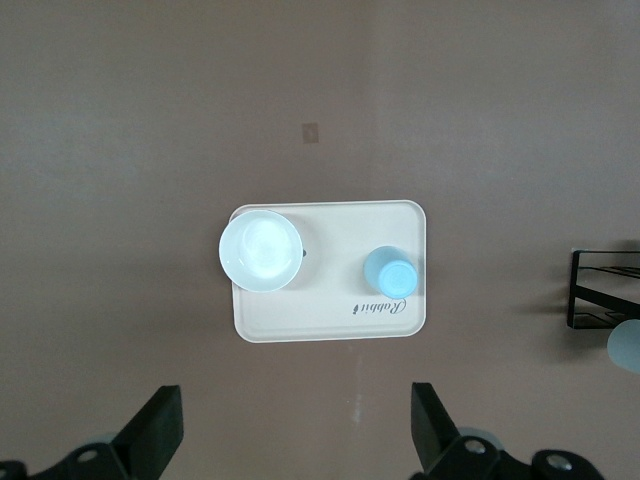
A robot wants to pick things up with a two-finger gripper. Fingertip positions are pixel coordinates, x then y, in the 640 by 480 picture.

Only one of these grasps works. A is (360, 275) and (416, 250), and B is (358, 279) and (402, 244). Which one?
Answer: A

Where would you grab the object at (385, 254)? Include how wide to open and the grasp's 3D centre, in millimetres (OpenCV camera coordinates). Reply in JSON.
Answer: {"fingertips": [[371, 293], [408, 252]], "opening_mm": 80, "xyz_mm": [97, 41, 560]}

